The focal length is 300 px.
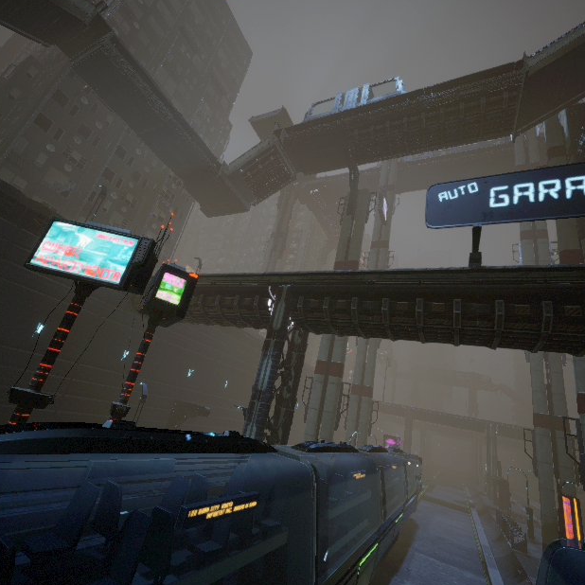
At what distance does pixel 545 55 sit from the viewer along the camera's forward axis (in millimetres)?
20477

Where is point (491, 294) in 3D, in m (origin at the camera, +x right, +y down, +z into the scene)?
(7.35, 0.09, 11.24)

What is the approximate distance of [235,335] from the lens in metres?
33.1

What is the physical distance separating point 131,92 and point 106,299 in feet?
54.4

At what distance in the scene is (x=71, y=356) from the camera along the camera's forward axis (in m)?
18.6

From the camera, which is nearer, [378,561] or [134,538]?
[134,538]

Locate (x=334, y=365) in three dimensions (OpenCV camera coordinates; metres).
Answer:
(3.24, 5.63, 23.23)

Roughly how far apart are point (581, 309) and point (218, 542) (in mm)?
12375

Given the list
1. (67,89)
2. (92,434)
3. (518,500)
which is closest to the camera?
(92,434)

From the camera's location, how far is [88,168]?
96.0 feet

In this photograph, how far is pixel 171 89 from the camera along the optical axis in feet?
121

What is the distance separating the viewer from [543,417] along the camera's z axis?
24781 millimetres

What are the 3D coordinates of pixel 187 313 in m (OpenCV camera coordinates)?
(-6.51, 1.33, 18.81)

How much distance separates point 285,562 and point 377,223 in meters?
37.8

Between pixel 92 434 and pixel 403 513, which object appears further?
pixel 403 513

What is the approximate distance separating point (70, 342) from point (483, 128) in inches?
1253

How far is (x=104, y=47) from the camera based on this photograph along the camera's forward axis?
21.1 m

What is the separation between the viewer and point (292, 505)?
7.83 meters

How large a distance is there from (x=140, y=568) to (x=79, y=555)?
3.17 feet

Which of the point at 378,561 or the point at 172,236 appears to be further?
the point at 172,236

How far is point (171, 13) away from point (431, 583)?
60353mm

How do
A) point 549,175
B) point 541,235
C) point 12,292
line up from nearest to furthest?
point 549,175, point 12,292, point 541,235

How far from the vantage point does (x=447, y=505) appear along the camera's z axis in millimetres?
41605
